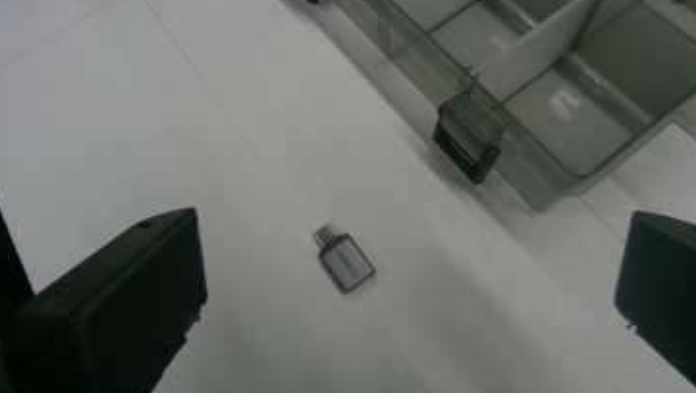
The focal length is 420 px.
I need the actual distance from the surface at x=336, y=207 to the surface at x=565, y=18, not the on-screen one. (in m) approximately 0.109 m
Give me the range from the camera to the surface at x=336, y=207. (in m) approximately 0.174 m
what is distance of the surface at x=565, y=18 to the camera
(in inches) approximately 5.6 in
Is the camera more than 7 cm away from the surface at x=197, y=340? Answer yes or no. yes
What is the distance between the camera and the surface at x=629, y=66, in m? approximately 0.156 m
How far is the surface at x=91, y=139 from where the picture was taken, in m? approximately 0.202 m
